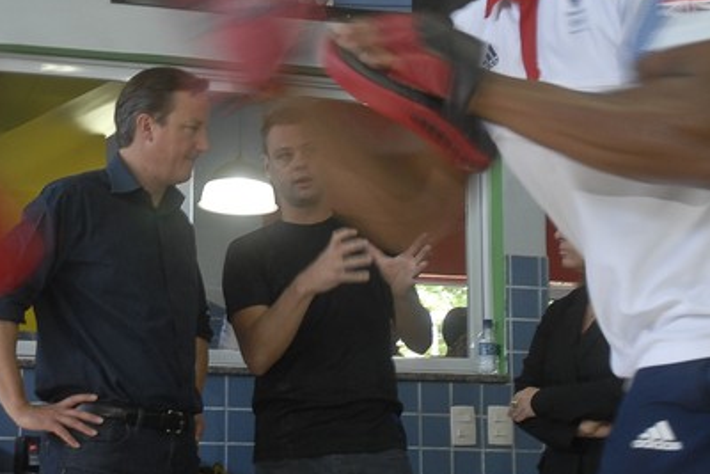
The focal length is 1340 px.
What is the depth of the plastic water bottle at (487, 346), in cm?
539.5
